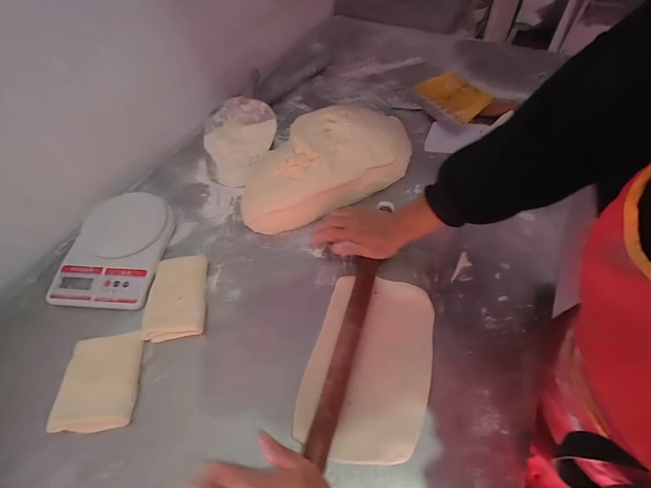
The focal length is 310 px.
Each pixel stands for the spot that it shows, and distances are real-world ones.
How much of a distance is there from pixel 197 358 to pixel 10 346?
0.305 metres

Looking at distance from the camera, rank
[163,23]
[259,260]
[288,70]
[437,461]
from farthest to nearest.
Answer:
[288,70], [163,23], [259,260], [437,461]

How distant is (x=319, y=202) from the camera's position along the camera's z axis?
56.3 centimetres

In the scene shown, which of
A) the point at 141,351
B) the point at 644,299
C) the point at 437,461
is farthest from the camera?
the point at 141,351

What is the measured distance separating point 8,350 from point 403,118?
862 mm

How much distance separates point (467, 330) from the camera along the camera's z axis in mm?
447

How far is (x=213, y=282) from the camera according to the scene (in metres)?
0.525

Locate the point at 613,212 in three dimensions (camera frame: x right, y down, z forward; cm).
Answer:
(21.8, -2.4, 23.0)

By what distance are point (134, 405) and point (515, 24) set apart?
8.634 feet

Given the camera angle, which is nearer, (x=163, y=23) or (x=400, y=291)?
(x=400, y=291)

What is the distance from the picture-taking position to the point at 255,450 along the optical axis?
383mm

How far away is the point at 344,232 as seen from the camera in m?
0.497

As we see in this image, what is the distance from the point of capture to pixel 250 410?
1.354 feet

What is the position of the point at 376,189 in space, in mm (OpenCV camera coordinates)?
(100, -106, 605)

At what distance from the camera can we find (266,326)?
483mm

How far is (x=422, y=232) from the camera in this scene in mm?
474

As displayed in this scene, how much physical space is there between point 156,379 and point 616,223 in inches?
21.00

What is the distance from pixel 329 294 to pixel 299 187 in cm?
19.4

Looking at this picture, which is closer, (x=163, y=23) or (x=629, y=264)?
(x=629, y=264)

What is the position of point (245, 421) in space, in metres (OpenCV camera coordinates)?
(-0.101, 0.227, 0.405)

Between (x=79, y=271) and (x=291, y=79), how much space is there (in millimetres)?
678

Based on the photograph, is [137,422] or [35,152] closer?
[137,422]

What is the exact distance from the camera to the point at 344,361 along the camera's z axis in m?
0.407
